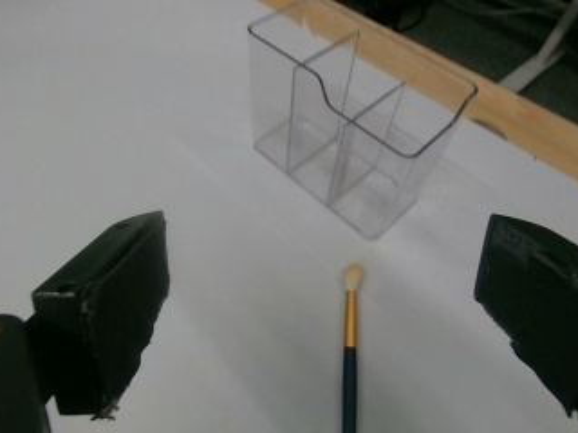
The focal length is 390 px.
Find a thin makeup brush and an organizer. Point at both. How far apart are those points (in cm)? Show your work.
Thin makeup brush: pixel (354, 271), depth ~ 25.8 cm
Organizer: pixel (354, 130), depth ~ 21.5 cm
Difference in the image plane ~ 8.3 cm
Depth difference = 25.8 - 21.5 = 4.3 cm
Total distance = sqrt(difference in the image plane**2 + depth difference**2) = sqrt(8.3**2 + 4.3**2) = 9.3 cm
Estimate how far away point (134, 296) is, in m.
0.08
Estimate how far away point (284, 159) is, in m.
0.29
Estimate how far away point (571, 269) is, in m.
0.07
